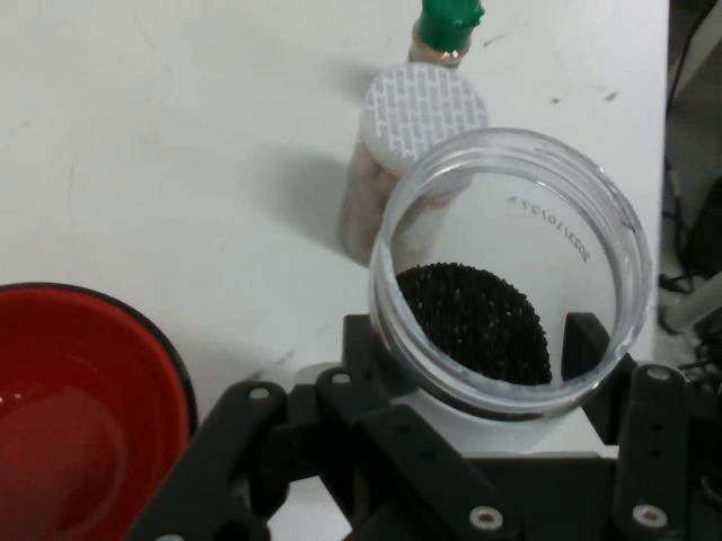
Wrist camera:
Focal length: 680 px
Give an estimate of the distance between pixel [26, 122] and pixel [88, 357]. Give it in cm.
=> 18.1cm
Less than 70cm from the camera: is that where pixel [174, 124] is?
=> yes
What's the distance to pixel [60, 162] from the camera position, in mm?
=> 434mm
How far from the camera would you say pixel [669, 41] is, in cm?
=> 137.2cm
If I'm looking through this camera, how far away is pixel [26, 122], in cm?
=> 44.3cm
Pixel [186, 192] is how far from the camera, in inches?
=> 17.2in
